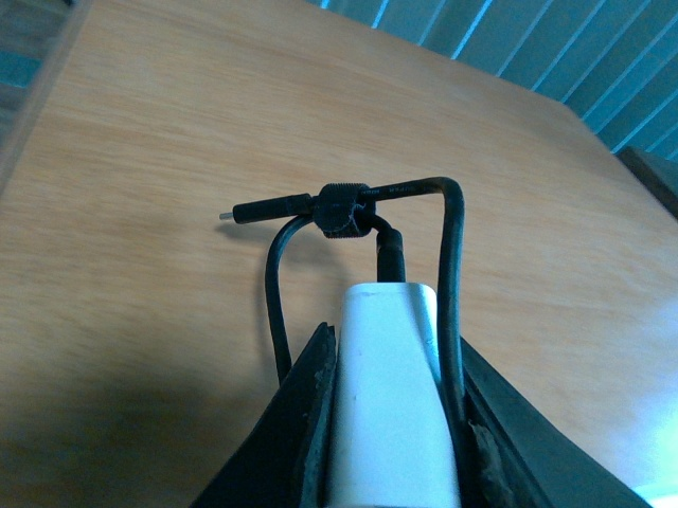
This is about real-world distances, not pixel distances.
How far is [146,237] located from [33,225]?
0.032m

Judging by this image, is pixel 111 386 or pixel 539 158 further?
pixel 539 158

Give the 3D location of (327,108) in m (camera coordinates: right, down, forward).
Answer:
(-0.007, -0.095, 0.264)

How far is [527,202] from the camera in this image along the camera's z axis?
28.9 centimetres

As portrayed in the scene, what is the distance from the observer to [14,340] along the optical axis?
0.348ft

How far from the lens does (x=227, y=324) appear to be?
13.4 centimetres

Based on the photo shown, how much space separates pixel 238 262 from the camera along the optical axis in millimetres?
152

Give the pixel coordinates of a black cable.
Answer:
(350,206)

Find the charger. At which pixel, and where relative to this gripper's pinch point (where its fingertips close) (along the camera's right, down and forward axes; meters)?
(387, 382), offset (-0.001, 0.005, -0.023)

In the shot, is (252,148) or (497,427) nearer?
(497,427)

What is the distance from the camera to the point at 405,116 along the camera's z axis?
30.5 centimetres

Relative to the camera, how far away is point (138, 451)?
10.2cm

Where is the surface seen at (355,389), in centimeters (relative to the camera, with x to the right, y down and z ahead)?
(0.3, 2.4, 7.9)

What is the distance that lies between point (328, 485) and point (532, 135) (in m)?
0.407

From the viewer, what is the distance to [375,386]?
79 mm

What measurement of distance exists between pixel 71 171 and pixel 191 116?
0.067 m

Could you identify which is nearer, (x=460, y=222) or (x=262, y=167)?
(x=460, y=222)

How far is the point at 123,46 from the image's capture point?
0.216 m

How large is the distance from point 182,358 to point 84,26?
19.3cm
